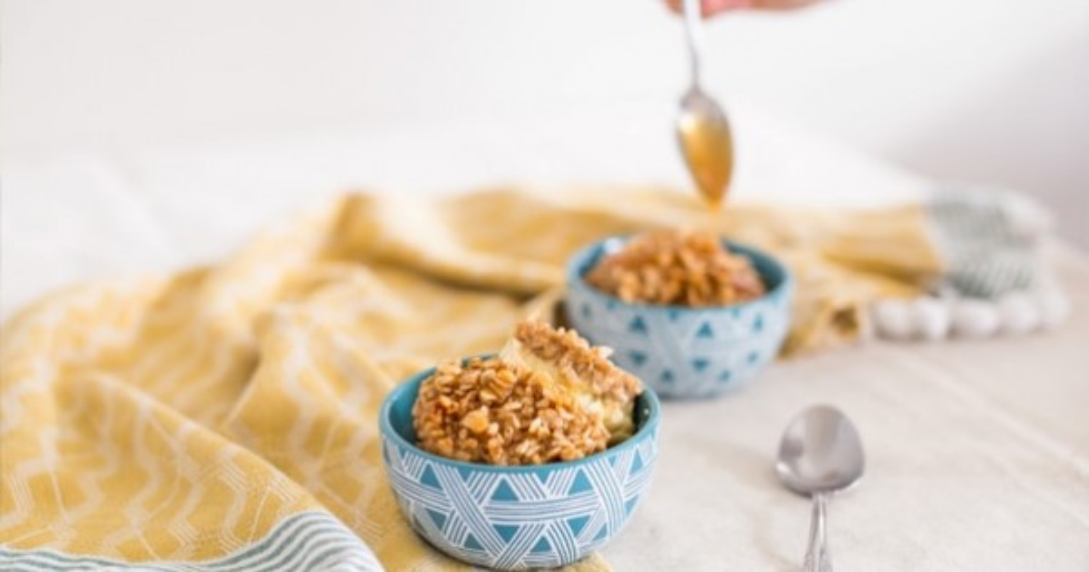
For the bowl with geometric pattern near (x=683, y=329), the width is 4.2 inches.
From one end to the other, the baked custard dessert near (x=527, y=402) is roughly 3.7 inches.
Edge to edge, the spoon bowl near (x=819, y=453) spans 1.6 inches.
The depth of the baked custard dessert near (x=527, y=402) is 31.2 inches.
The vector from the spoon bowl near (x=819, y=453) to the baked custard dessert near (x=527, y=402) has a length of 6.6 inches.
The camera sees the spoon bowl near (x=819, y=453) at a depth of 35.2 inches.
